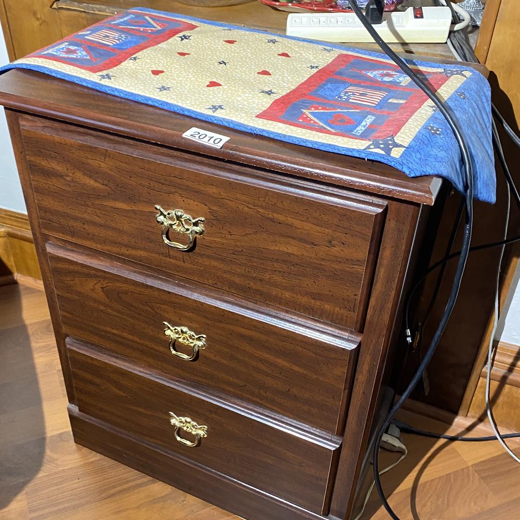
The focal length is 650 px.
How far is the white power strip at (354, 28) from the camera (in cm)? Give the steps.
Edges: (286, 27), (451, 24)
Real size: about 24.5 cm
Size in the image = sqrt((451 - 286)^2 + (27 - 24)^2) = 165 px
Depth = focal length * real size / size in the image = 650 * 24.5 / 165 = 96.5 cm
